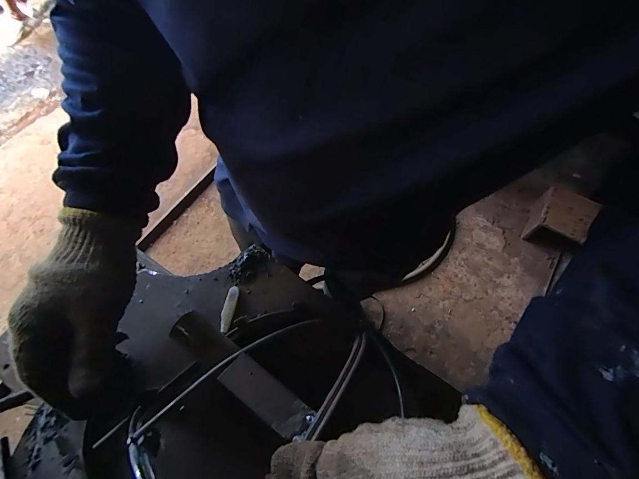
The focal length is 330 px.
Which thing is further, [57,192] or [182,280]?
[57,192]

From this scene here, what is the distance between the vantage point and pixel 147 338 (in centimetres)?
34.2

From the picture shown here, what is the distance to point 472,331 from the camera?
1.19 meters

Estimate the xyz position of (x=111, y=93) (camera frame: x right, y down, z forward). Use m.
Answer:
(-0.168, -0.118, 0.265)

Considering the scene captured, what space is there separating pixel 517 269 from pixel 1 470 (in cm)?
142.7

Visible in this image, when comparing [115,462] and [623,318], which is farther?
[115,462]

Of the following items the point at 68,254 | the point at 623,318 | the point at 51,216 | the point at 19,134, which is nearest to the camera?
the point at 623,318

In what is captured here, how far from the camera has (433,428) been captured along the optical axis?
0.17 meters

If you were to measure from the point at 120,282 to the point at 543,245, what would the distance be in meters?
1.52

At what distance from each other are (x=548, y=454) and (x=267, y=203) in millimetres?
230

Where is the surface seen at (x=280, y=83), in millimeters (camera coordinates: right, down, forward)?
(-23, -94, 197)

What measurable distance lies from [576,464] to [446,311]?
1149 millimetres

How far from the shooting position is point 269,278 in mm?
366

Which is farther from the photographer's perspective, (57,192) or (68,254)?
(57,192)

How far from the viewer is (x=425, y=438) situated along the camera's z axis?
16.1cm

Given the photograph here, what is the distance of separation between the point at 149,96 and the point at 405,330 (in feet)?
3.55

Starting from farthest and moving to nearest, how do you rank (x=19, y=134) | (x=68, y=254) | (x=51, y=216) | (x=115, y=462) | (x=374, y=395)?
(x=19, y=134) → (x=51, y=216) → (x=115, y=462) → (x=374, y=395) → (x=68, y=254)

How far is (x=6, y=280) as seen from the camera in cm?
126.9

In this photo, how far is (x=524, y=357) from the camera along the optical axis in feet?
0.57

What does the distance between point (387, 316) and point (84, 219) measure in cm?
107.2

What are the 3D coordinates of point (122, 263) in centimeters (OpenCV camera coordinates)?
(-15.9, 1.9, 26.7)

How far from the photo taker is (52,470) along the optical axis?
0.30 meters

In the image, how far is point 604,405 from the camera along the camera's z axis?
140mm
